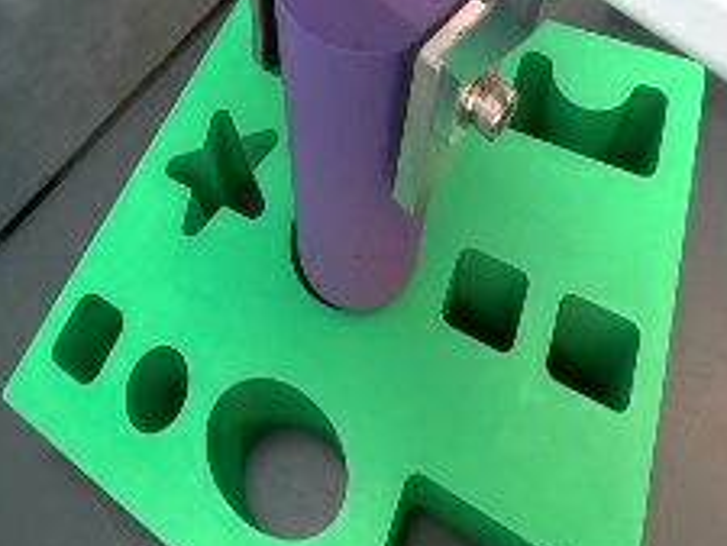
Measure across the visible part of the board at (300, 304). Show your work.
Actual span: about 23.9 cm
Opposite edges: (75, 274), (668, 354)
Apparent span = sqrt((668 - 75)^2 + (354 - 274)^2) = 598 px
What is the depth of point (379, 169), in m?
0.14
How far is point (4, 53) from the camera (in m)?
0.31
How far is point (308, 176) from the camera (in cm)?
15.5
